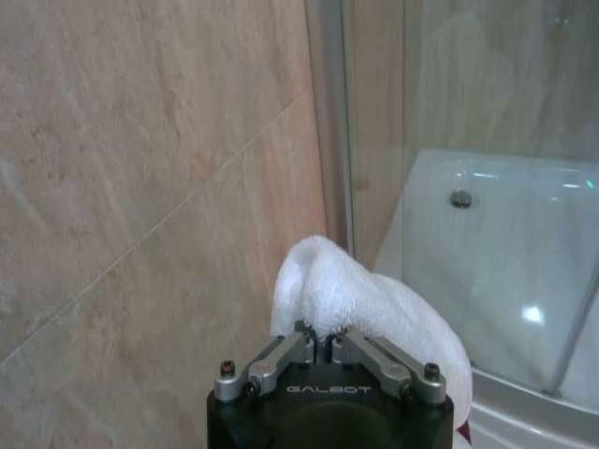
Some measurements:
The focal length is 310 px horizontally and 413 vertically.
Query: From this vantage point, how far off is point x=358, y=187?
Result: About 46.4 cm.
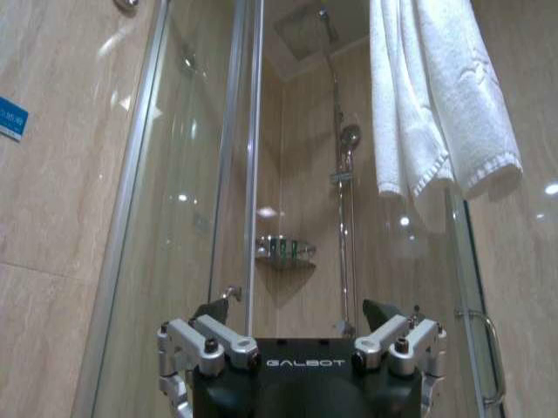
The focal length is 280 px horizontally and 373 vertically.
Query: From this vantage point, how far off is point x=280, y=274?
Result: About 138.1 cm.
